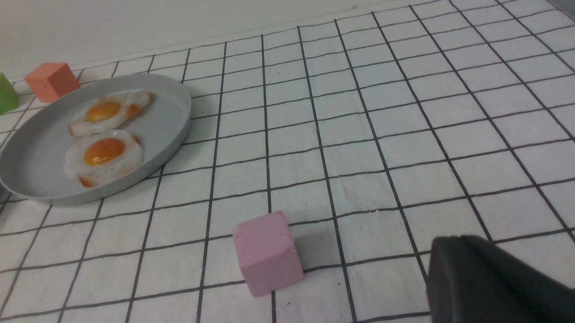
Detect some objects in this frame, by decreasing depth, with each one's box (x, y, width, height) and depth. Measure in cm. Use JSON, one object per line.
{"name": "green block", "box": [0, 73, 19, 41], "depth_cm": 48.4}
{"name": "orange cube", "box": [25, 63, 55, 40], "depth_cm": 46.3}
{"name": "fried egg", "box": [68, 91, 83, 46], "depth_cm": 42.1}
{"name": "gray plate", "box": [0, 74, 191, 131], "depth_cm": 39.8}
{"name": "fried egg", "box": [63, 130, 81, 57], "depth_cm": 36.9}
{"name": "pink cube", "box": [233, 211, 71, 86], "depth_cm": 23.5}

